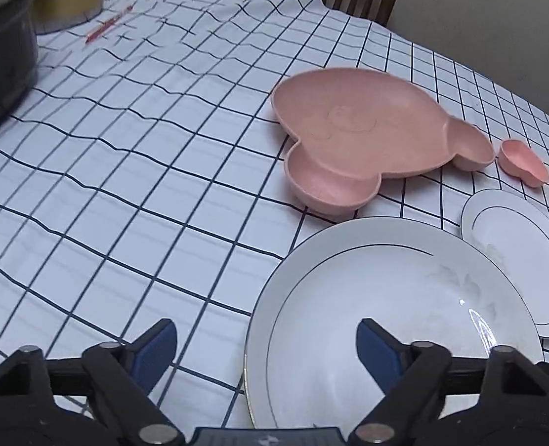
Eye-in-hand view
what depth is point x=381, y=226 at About 25.0 centimetres
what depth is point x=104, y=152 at About 29.1 centimetres
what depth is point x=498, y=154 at About 37.4 centimetres
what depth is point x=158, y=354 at About 12.0 centimetres
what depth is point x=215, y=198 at About 28.0 centimetres
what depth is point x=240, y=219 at About 27.2 centimetres
